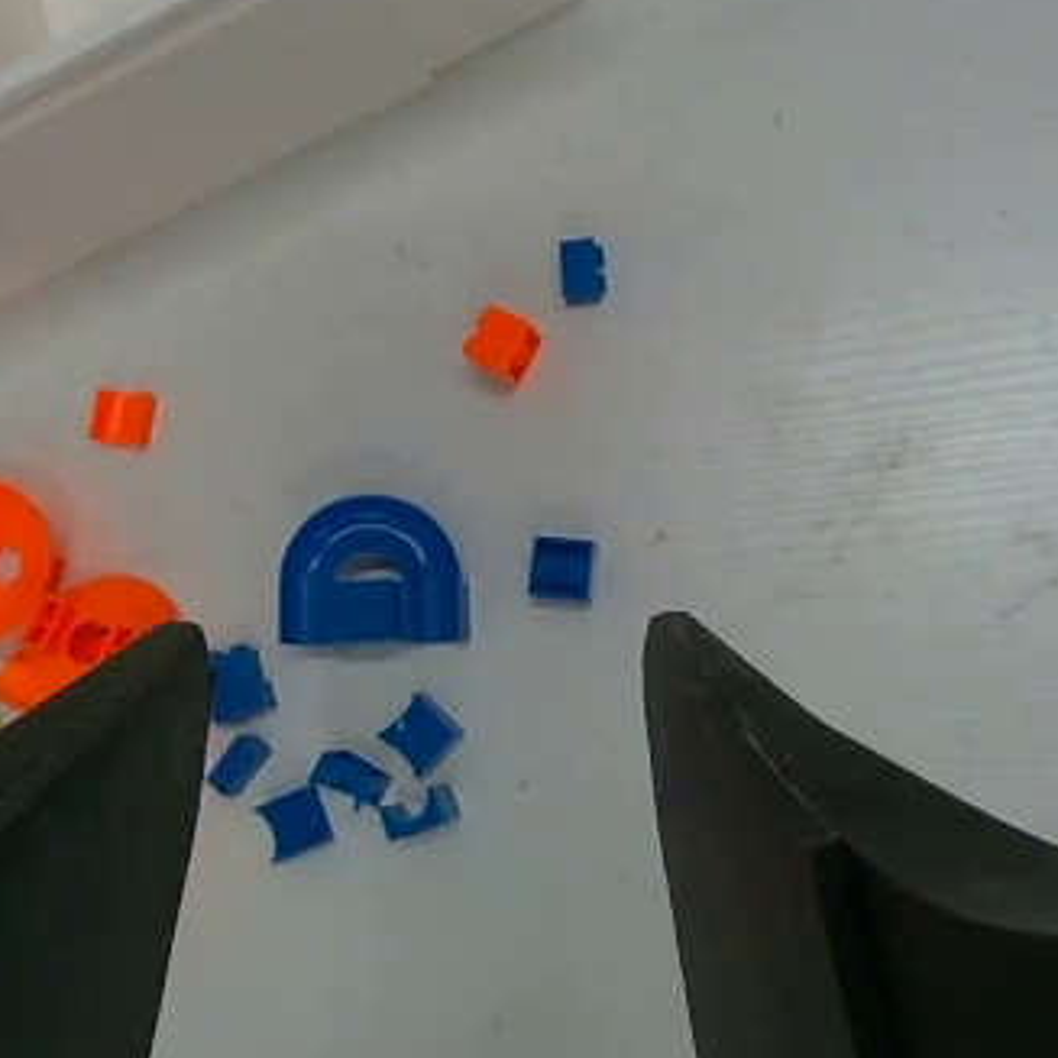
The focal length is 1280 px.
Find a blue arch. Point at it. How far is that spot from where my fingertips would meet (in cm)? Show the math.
Where the fingertips would meet: pixel (424, 644), depth ≈ 14.9 cm
Blue arch: pixel (409, 596), depth ≈ 33.9 cm
Forward = object depth - fingertip depth = 33.9 - 14.9 = 19.0 cm
Right of the fingertips ≈ -1.1 cm
Down from the fingertips ≈ 1.2 cm
Total distance = sqrt(forward^2 + right^2 + down^2) = sqrt(19.0^2 + (-1.1)^2 + 1.2^2) = 19.1 cm
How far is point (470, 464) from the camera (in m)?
0.352
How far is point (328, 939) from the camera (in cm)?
33.9
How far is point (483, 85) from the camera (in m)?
0.372
